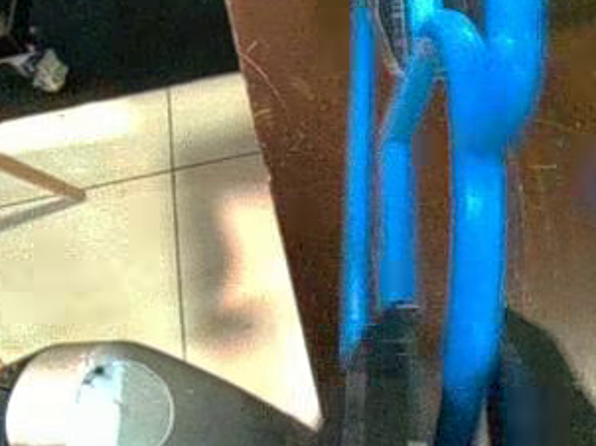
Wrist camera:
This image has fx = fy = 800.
1. Out of the point at 565,318 and the point at 383,352, which one is the farther away?
[A] the point at 383,352 [B] the point at 565,318
B
2. What distance is the point at 178,182 from the camera at?
[A] 130.1 centimeters [B] 64.0 centimeters
A
3. Who's farther from the camera here, the point at 279,103 or the point at 502,433?
[A] the point at 279,103 [B] the point at 502,433
A
4. Estimate depth: the point at 300,20.
[A] 64.1 centimeters [B] 44.2 centimeters
B
5. Estimate, in the real 3D scene, the distance from the point at 300,20 to the point at 383,352.
[A] 37.8 centimeters [B] 25.8 centimeters
A
6. In this picture, how far from the camera is the point at 474,281?
[A] 13.1 centimeters [B] 8.4 centimeters
B
